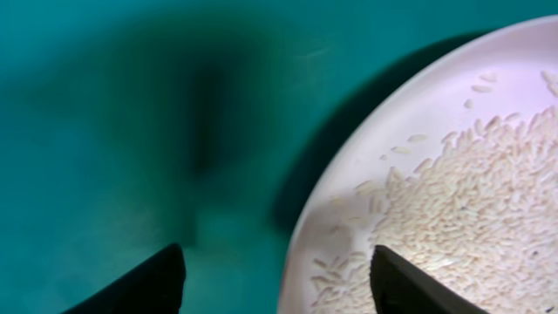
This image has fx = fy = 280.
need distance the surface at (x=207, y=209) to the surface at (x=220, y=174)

roughly 1.4 centimetres

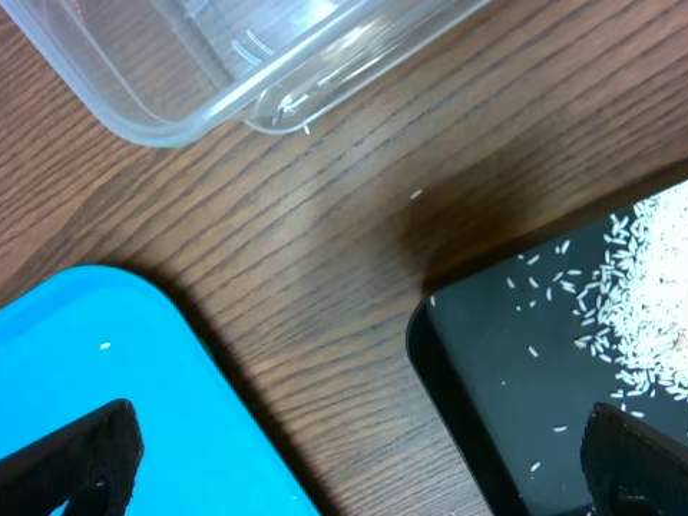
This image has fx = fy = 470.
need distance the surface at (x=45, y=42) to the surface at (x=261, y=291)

roughly 14.8 centimetres

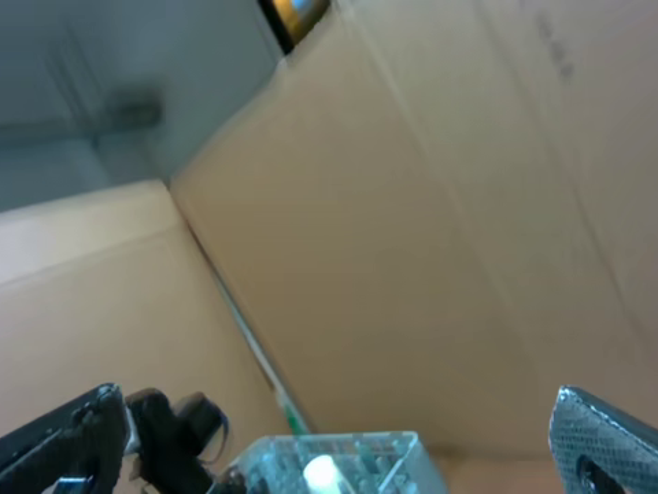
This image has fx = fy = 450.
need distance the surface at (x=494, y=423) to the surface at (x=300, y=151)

roughly 54.9 centimetres

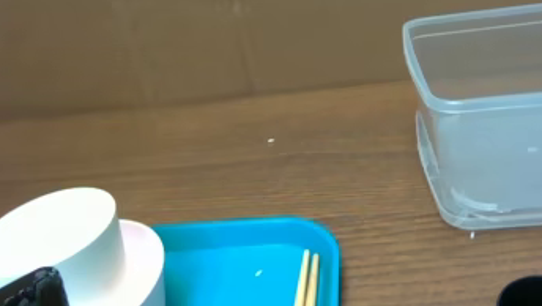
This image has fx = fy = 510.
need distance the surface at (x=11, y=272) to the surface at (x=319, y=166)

roughly 27.6 centimetres

